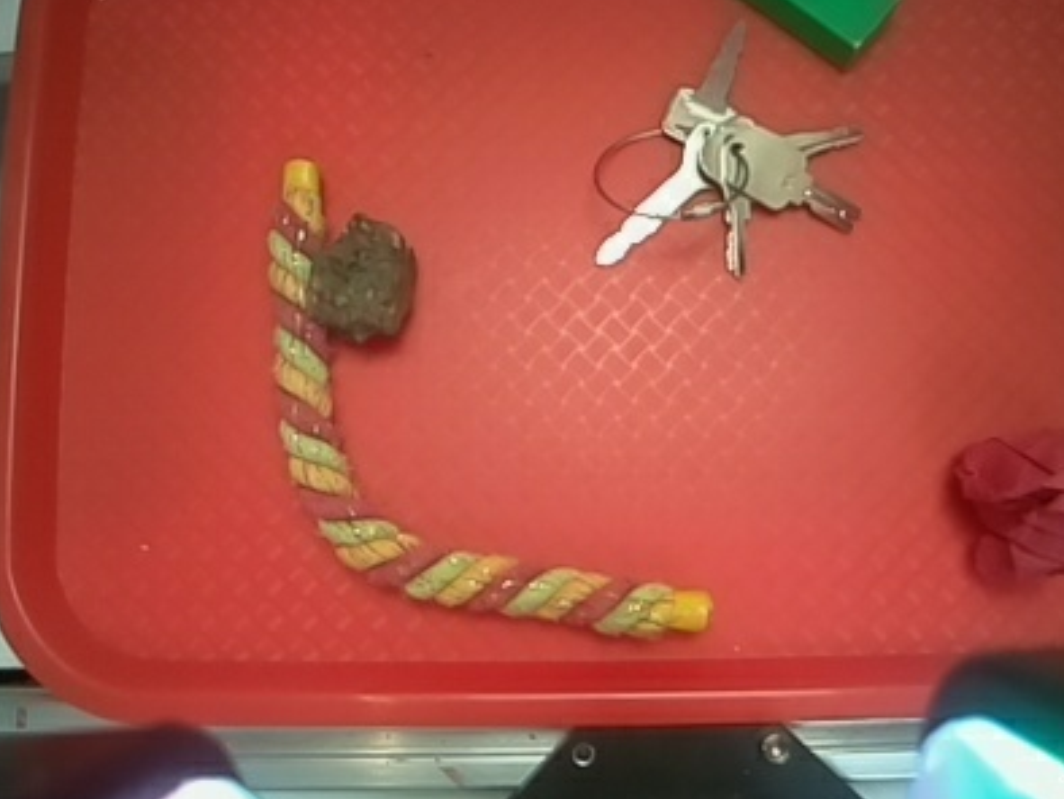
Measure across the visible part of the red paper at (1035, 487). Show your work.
Physical span ≈ 4.2 cm
Edge pixels: (1024, 435), (1055, 575)
Apparent span = √((1055 - 1024)² + (575 - 435)²) = 143 px
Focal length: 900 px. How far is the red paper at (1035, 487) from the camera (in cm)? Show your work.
Depth = focal length × physical span / apparent span = 900 × 4.2 / 143 = 26.4 cm
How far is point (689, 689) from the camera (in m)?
0.274
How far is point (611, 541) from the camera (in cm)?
29.2
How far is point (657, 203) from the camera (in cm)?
30.1
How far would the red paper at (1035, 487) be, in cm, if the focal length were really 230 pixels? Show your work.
Depth = focal length × physical span / apparent span = 230 × 4.2 / 143 = 6.8 cm
